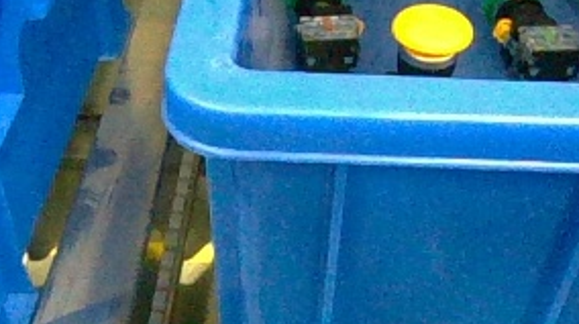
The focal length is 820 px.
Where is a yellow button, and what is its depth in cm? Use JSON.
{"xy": [429, 29], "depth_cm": 43.6}
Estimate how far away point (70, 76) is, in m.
0.404
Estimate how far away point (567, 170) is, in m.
0.187
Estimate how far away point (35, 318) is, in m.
0.333
